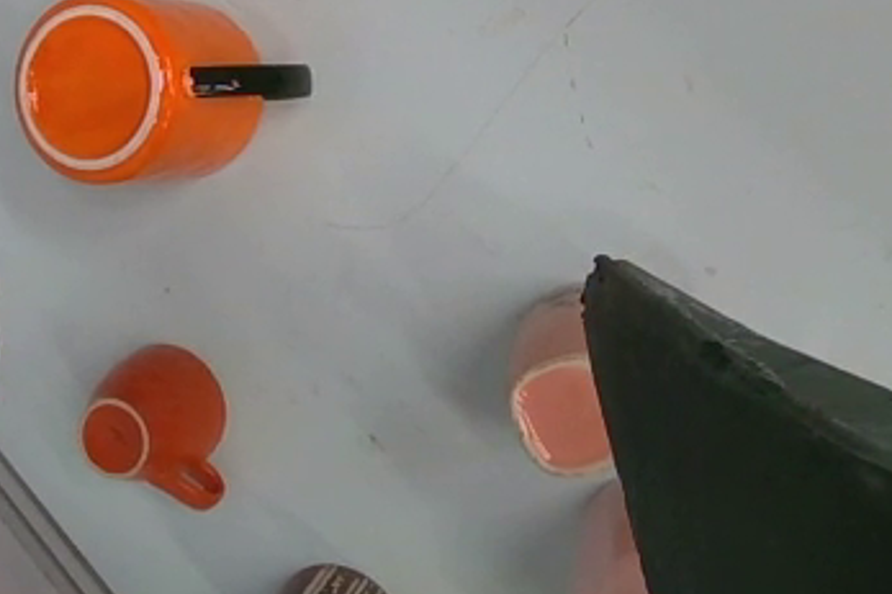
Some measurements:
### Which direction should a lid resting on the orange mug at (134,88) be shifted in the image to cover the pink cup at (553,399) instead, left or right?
Right

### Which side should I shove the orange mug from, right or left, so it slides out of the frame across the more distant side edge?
Left

